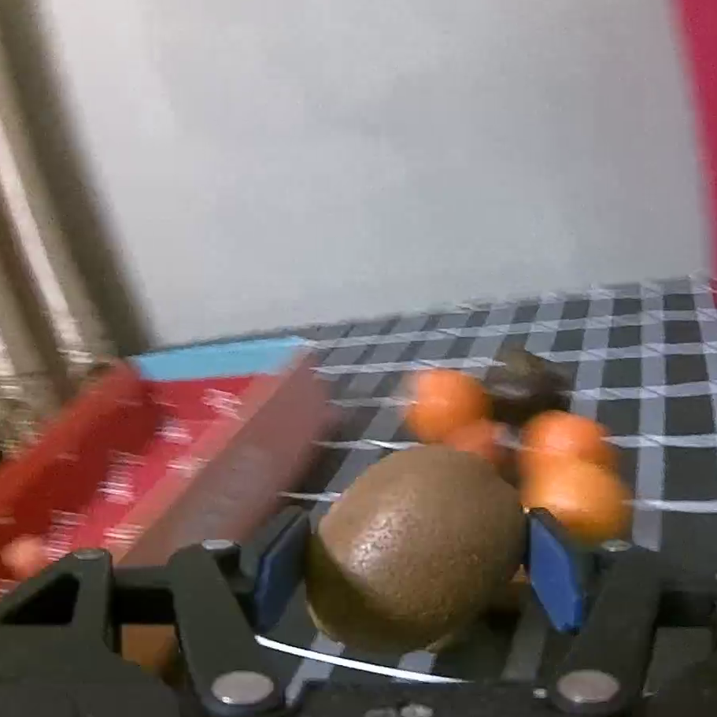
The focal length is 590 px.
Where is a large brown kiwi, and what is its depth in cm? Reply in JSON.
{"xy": [411, 555], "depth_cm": 11.5}
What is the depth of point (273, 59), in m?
0.464
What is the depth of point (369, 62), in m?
0.441
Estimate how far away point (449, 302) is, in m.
0.528
